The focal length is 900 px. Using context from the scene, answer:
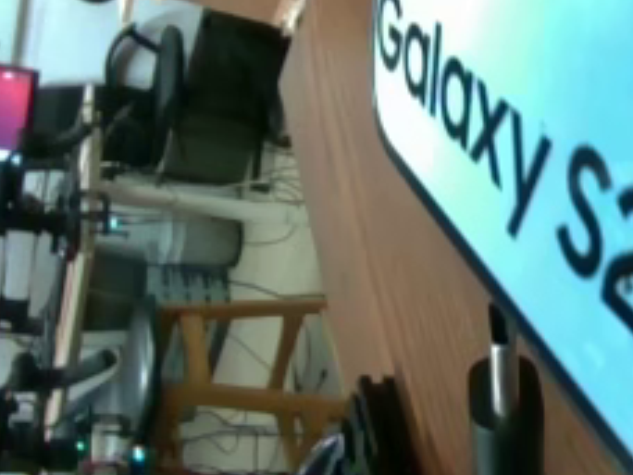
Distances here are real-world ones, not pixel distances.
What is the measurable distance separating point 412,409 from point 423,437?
19mm

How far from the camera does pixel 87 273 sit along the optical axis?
2353 millimetres

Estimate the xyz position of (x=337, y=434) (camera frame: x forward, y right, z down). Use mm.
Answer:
(475, 12, 102)

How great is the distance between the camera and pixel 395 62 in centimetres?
9.2

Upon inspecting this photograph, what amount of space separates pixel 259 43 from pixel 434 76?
11.710 feet

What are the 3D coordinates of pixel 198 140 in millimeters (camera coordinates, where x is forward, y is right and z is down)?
(3647, -421, -368)

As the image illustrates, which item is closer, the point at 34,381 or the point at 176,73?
the point at 34,381

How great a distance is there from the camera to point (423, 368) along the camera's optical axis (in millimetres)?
456

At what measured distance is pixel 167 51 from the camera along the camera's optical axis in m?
3.63

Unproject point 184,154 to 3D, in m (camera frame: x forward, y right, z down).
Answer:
(3.656, -0.472, -0.315)

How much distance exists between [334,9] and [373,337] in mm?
278

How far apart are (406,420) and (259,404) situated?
5.369ft

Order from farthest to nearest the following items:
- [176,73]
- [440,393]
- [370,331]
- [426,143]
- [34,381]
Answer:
[176,73]
[34,381]
[370,331]
[440,393]
[426,143]

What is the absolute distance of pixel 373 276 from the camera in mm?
537

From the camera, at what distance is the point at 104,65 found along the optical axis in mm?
3850

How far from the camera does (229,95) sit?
11.890 feet

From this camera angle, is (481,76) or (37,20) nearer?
(481,76)

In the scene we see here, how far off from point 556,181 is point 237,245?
368.1 cm

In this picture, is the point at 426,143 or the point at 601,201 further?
the point at 426,143

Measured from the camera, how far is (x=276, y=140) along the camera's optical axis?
12.056ft

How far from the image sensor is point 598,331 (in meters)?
0.06

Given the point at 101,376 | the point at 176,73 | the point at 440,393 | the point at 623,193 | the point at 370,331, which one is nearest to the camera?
the point at 623,193

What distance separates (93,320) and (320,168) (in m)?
2.02
